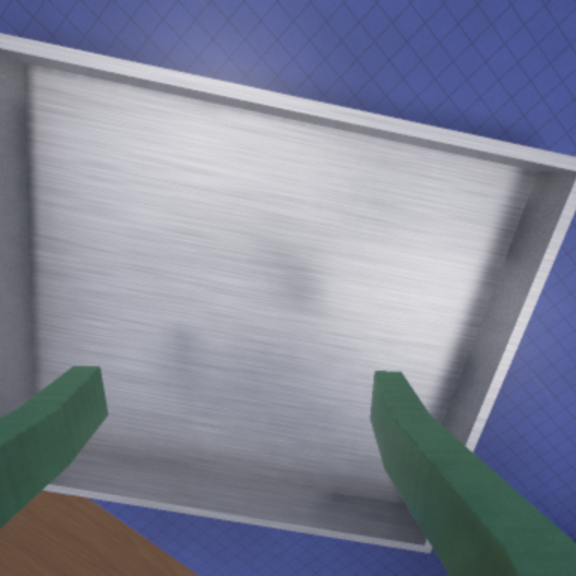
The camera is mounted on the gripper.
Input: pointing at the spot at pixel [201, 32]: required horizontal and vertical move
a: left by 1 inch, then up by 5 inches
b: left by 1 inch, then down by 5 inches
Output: a
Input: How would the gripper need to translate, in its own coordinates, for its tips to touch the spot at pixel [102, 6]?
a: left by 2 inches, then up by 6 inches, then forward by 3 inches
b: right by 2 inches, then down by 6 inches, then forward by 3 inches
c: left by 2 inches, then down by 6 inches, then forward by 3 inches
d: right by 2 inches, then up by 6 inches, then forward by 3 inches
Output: a
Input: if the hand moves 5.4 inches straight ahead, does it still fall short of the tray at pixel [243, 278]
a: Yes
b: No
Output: b
